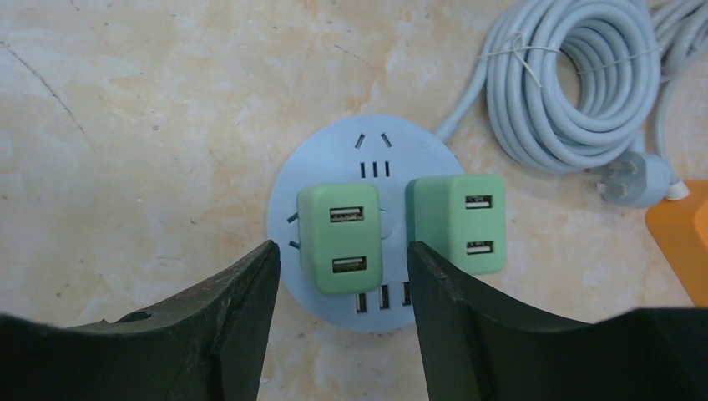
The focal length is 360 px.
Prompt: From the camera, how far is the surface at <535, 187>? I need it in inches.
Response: About 9.3 inches.

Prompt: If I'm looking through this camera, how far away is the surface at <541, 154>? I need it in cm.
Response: About 20.6 centimeters.

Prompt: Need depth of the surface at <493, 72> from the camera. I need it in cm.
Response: Roughly 20.3 centimeters.

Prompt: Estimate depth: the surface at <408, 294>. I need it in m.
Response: About 0.181 meters.

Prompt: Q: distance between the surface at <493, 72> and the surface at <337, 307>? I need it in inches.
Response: Close to 6.1 inches.

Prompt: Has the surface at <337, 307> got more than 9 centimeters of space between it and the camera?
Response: yes

